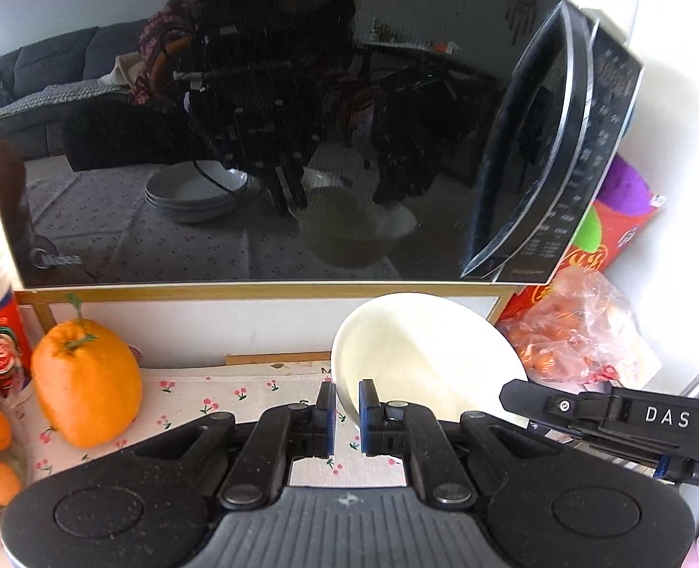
> Next: the surface at (394, 330) or the cherry-print cloth at (236, 394), which is closer to the camera?
surface at (394, 330)
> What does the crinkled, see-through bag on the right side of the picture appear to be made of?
Thin, clear plastic
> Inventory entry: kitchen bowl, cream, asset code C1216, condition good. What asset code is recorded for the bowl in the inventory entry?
C1216
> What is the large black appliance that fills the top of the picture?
It is a microwave oven.
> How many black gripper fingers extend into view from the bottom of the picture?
There are two gripper fingers.
